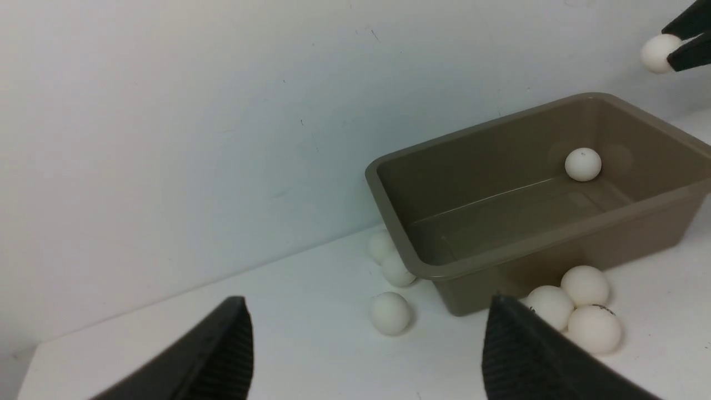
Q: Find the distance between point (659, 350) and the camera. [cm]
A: about 44 cm
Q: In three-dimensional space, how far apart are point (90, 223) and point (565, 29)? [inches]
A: about 23 in
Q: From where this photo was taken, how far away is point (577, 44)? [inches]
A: about 24 in
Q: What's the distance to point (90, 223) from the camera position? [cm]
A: about 57 cm
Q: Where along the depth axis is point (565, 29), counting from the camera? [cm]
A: about 59 cm
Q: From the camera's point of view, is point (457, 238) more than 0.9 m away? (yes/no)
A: no
